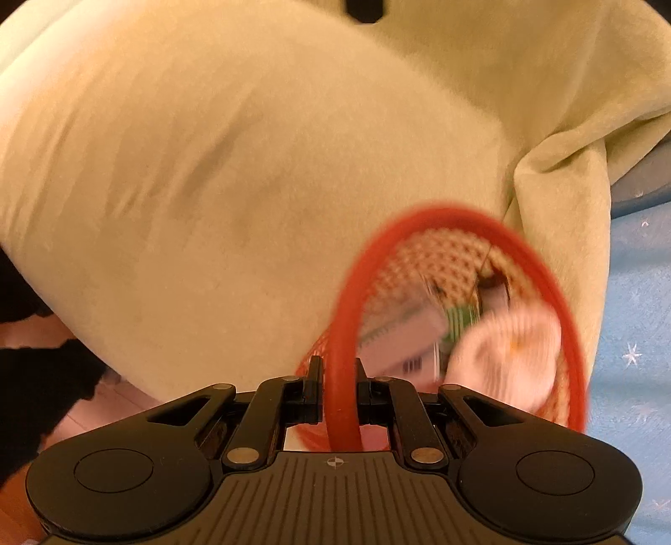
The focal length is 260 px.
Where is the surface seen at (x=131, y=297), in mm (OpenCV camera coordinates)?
(-239, 12, 256)

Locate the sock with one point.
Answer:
[508, 356]

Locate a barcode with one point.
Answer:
(412, 365)

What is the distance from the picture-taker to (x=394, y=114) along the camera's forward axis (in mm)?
323

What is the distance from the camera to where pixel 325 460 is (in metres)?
0.051

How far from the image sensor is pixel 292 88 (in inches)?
11.95

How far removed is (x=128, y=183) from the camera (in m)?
0.269

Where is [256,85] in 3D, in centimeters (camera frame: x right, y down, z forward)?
(-10.8, -29.2, 29.5)

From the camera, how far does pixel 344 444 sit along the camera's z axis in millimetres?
83

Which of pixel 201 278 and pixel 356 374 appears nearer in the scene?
pixel 356 374

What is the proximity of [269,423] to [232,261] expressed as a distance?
9.19 inches

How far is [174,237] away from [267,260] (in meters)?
0.118

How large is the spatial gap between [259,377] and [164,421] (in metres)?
0.207

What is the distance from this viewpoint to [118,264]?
0.258 metres

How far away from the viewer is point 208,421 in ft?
0.205

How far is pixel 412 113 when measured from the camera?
32.7 cm

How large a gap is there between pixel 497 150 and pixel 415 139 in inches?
6.08
